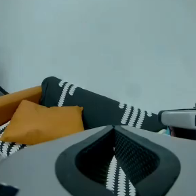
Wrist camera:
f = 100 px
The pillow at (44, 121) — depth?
That's 629 millimetres.
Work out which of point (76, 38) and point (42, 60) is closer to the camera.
Point (76, 38) is nearer.
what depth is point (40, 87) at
It's roughly 954 millimetres from the lens.
